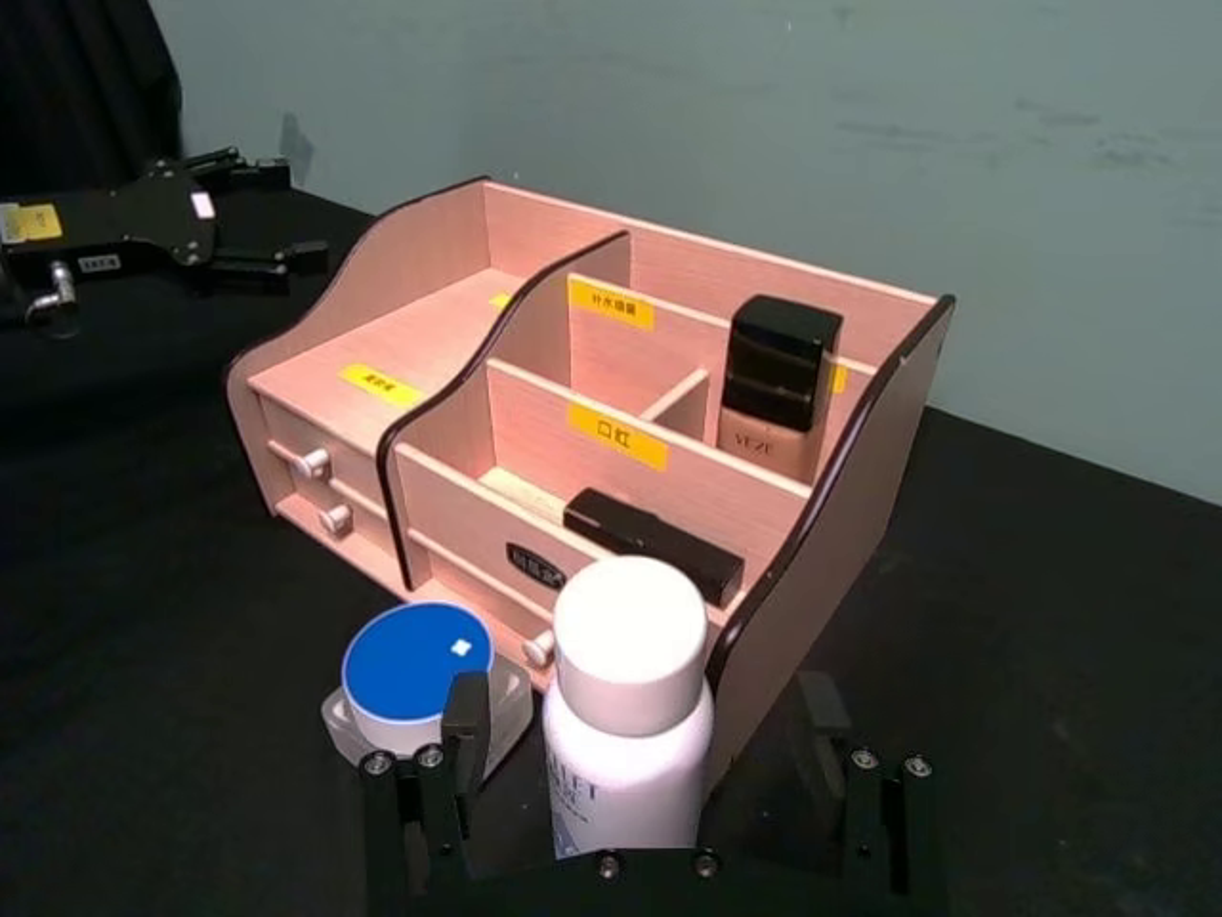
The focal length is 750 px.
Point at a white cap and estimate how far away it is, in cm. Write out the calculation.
Location: (631, 621)
Edges: (630, 556), (630, 734)
Size in pixels = 734 - 556 = 178 px
Real size ≈ 4.0 cm
Depth = focal length * real size / size in pixels = 750 * 4.0 / 178 = 16.9 cm
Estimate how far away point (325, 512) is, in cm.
37.5
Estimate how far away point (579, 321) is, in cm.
37.3
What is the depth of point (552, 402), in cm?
32.2
